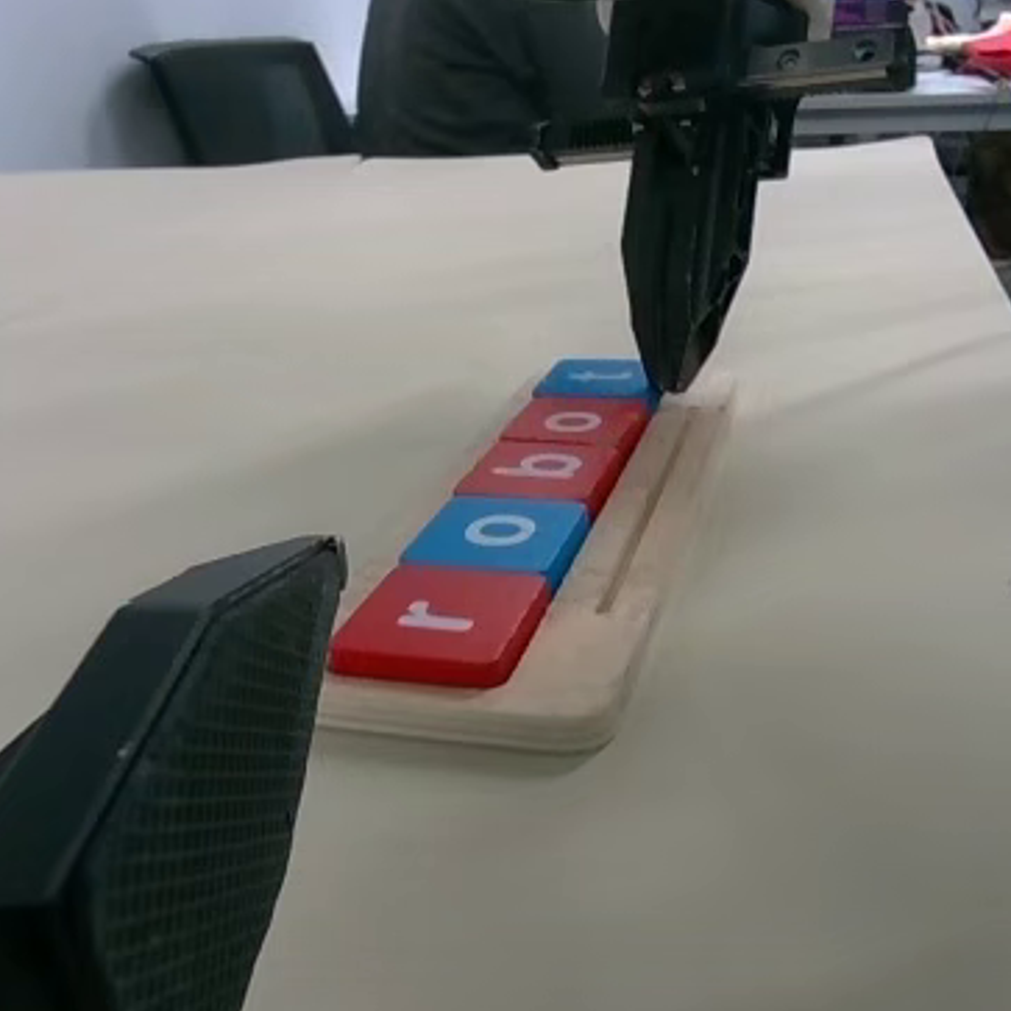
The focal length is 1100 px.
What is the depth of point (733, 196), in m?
0.285
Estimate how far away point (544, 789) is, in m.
0.164
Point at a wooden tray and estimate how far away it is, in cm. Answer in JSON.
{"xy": [563, 697], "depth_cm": 17.7}
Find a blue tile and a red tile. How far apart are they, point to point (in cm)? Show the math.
Blue tile: pixel (477, 530), depth ~ 22.1 cm
Red tile: pixel (519, 469), depth ~ 25.2 cm
Difference in the image plane ~ 1.5 cm
Depth difference = 25.2 - 22.1 = 3.1 cm
Total distance = sqrt(difference in the image plane**2 + depth difference**2) = sqrt(1.5**2 + 3.1**2) = 3.4 cm
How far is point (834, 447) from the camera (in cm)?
27.3
